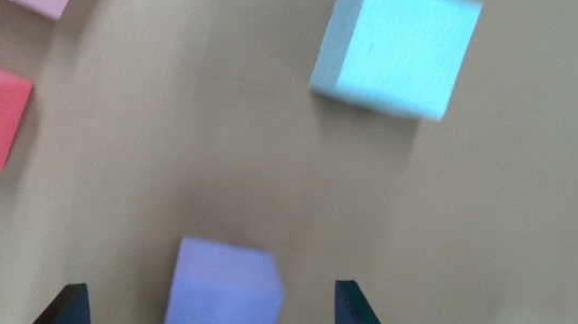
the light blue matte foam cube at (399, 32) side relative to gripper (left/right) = right
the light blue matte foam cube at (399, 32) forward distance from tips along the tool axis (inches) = 2.0
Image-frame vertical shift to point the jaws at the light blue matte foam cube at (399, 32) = up
